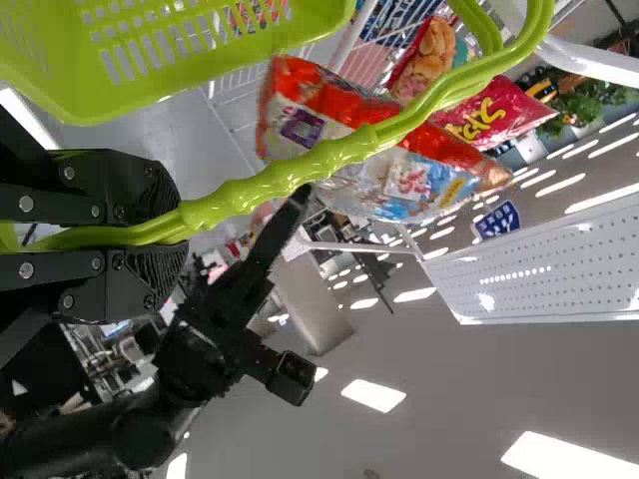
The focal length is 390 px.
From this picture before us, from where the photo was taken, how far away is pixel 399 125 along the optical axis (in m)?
0.168

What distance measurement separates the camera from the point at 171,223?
152 mm

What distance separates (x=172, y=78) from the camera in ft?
1.141

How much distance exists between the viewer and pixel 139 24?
1.053 ft

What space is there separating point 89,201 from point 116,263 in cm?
2.4

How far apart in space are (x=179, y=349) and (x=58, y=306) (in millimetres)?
242

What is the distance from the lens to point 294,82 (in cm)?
29.5

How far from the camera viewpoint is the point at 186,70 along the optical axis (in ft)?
1.154

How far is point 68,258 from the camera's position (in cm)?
12.2

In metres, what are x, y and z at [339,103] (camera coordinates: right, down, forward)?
(0.016, -0.098, 0.290)

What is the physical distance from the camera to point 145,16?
0.321 metres

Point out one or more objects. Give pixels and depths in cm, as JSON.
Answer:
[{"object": "handles", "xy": [329, 159], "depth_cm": 15.8}]

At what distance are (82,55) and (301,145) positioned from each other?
19.1cm

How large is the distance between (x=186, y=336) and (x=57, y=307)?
233 mm

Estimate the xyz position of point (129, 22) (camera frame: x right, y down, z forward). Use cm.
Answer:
(-15.5, -17.5, 31.8)
